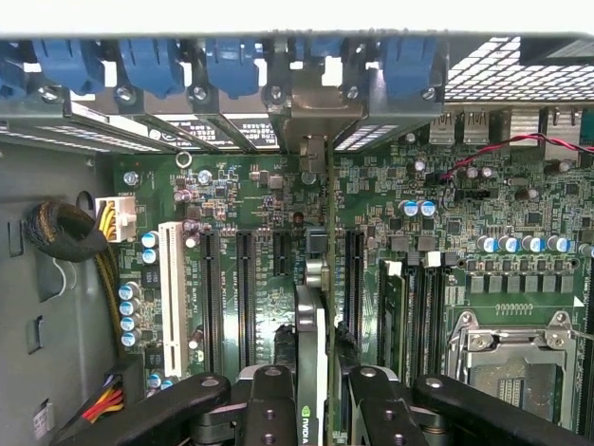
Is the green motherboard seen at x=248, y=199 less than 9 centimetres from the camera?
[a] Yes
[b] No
b
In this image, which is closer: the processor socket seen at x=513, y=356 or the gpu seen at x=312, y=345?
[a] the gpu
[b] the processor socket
a
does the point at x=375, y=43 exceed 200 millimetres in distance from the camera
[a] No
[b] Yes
a
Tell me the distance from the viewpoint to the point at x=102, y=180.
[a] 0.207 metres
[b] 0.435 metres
a
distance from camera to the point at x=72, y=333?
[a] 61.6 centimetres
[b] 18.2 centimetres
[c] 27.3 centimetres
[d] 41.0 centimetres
b
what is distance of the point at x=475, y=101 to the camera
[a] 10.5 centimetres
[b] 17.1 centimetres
b
